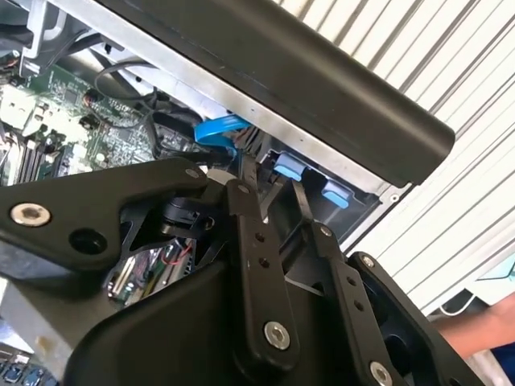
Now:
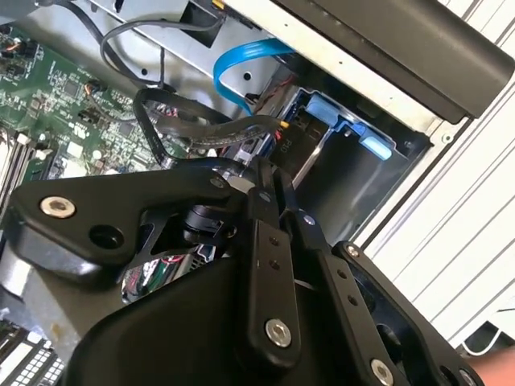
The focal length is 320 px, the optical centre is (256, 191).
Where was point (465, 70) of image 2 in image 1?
[410, 147]
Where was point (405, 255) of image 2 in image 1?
[384, 242]
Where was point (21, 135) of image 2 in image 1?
[30, 141]
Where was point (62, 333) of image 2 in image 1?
on the gripper
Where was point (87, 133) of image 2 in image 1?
[89, 137]
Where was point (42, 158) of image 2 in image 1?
[51, 161]
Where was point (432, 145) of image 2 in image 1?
[381, 202]
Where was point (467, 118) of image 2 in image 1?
[411, 184]
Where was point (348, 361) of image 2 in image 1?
on the gripper
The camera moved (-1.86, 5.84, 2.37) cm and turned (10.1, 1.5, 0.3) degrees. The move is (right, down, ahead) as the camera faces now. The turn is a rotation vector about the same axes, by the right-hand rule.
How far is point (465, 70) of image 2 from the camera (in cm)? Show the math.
Same point in image 1: (410, 147)
Lens distortion: small
Without the rotation = (410, 147) rotated by (-10.1, -1.5, -0.3) degrees = (398, 203)
Parallax in y = 203 - 70 = 133 px
Pixels from centre = 203 - 191 = 12 px
Depth = (focal length × move down - pixels from centre × move ahead) / parallax = (320 × 5.84 - 12 × 2.37) / 133 = (1868.8 - 28.44) / 133 = 1840.36 / 133 = 13.8 cm
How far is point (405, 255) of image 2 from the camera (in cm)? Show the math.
Same point in image 1: (384, 242)
Lens distortion: small
Without the rotation = (384, 242) rotated by (-10.1, -1.5, -0.3) degrees = (380, 301)
Parallax in y = 301 - 255 = 46 px
Pixels from centre = 301 - 191 = 110 px
Depth = (focal length × move down - pixels from centre × move ahead) / parallax = (320 × 5.84 - 110 × 2.37) / 46 = (1868.8 - 260.7) / 46 = 1608.1 / 46 = 35.0 cm
